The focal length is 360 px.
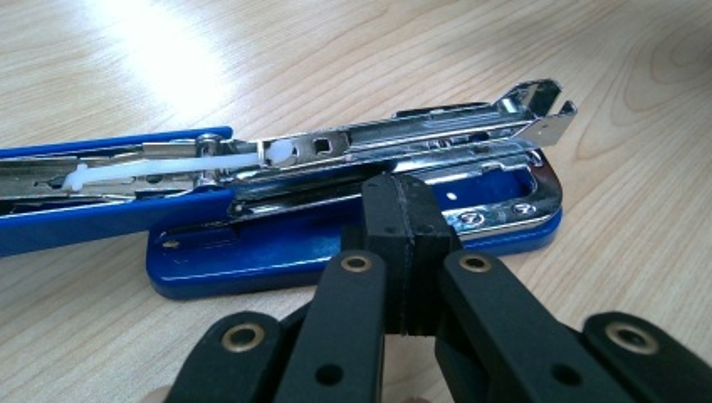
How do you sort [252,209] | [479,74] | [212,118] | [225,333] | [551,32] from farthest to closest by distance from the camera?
[551,32], [479,74], [212,118], [252,209], [225,333]

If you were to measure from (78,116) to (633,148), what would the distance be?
0.748ft

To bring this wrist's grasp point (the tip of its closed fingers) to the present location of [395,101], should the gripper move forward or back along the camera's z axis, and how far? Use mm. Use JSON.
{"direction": "forward", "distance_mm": 46}

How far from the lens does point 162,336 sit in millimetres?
100

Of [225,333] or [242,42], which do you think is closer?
[225,333]

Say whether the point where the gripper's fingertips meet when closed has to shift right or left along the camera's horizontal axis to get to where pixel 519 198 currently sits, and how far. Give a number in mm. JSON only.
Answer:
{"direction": "right", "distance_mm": 40}

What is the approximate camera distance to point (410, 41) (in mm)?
184

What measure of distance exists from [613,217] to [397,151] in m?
0.087

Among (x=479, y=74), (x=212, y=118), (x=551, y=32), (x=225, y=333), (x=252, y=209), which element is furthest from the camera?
(x=551, y=32)

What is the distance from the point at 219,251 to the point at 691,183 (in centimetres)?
17.1

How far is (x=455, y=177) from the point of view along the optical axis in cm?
11.0

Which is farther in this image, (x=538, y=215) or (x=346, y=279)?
(x=538, y=215)

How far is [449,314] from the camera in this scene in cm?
7.3

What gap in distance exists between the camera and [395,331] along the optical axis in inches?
3.13

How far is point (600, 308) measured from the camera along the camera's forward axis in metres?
0.109

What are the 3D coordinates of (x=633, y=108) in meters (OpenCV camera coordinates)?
(0.125, -0.041, 0.161)

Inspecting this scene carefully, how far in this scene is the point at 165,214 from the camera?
9.1cm

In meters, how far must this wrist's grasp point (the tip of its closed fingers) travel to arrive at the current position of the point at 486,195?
0.032

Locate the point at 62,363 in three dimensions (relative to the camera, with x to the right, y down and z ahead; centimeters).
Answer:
(-7.7, 4.3, 9.6)

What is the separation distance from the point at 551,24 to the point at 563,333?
0.201m

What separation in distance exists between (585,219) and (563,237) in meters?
0.013

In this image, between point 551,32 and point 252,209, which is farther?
point 551,32

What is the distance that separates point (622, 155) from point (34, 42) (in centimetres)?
27.1

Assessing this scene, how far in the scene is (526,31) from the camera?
0.193 meters

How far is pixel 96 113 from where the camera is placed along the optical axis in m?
0.149

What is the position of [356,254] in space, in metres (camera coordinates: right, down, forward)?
(0.001, 0.011, 0.073)

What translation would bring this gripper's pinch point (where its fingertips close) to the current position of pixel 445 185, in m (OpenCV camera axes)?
(0.018, -0.011, 0.001)
